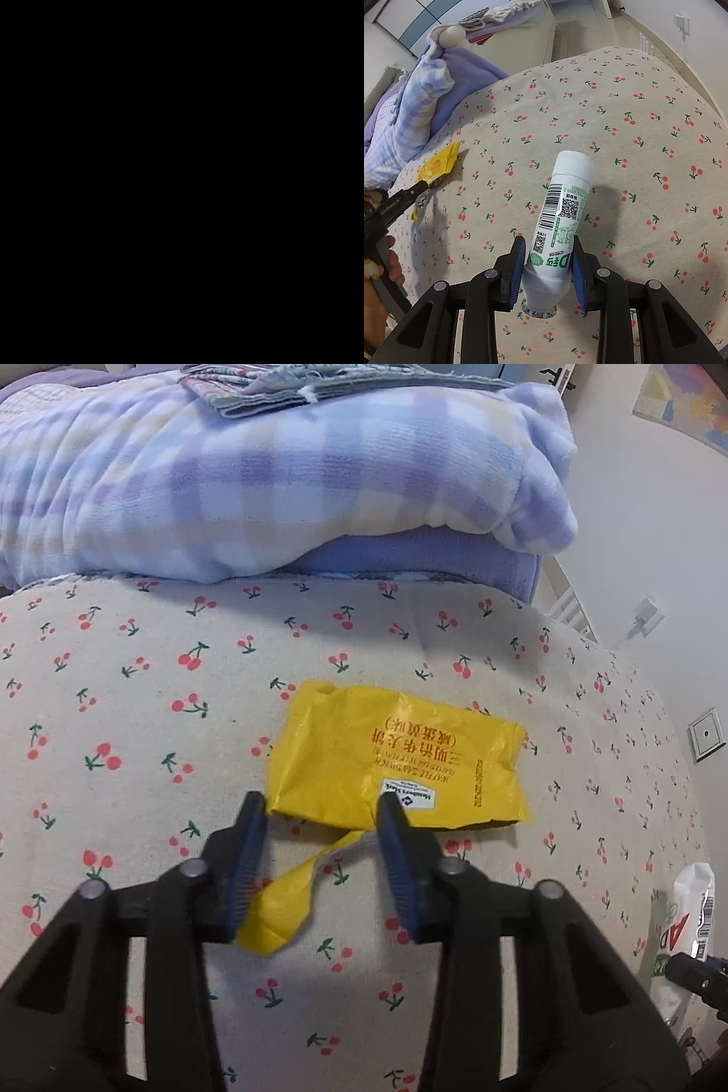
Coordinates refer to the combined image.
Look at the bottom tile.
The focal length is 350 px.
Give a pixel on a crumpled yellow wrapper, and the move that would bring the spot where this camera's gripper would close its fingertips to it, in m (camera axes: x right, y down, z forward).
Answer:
(391,756), offset (0.027, -0.019, 0.006)

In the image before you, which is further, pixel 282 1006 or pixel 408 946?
pixel 408 946

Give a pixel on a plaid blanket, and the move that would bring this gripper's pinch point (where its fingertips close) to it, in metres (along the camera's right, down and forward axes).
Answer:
[223, 476], offset (-0.043, -0.144, -0.015)

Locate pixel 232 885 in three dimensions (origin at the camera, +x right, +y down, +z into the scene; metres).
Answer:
(-0.030, 0.038, 0.071)

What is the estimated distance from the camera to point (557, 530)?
0.481 feet

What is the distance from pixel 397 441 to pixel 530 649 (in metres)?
0.166

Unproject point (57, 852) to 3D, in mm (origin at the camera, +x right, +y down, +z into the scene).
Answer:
(-119, 52, 90)

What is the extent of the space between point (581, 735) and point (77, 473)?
16.51 inches

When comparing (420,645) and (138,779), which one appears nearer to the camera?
(138,779)

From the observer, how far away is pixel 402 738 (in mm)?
141

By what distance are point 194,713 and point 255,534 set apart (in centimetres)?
9.2

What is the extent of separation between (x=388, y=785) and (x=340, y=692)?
43 mm

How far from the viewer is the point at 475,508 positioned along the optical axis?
139 millimetres

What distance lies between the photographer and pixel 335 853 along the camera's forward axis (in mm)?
127

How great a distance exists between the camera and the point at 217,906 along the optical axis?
66 mm

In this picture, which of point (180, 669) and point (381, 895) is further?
point (180, 669)

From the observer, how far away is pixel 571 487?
1.067 metres

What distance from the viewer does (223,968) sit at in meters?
0.095

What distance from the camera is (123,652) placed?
14.0 cm

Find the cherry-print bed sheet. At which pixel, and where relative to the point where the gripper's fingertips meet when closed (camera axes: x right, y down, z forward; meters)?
[56,712], offset (-0.128, -0.037, -0.016)
